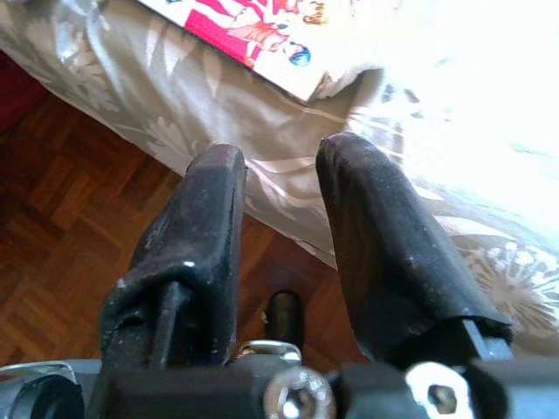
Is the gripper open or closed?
The gripper is open.
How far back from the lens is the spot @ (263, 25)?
29.2 centimetres
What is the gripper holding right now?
The gripper isn't holding anything.
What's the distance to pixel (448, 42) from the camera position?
29.4 centimetres
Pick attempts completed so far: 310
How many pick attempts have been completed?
310 pick attempts
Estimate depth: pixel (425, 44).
29.4 centimetres
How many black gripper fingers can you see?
There are two black gripper fingers.
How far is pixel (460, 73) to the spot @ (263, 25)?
17.1 centimetres
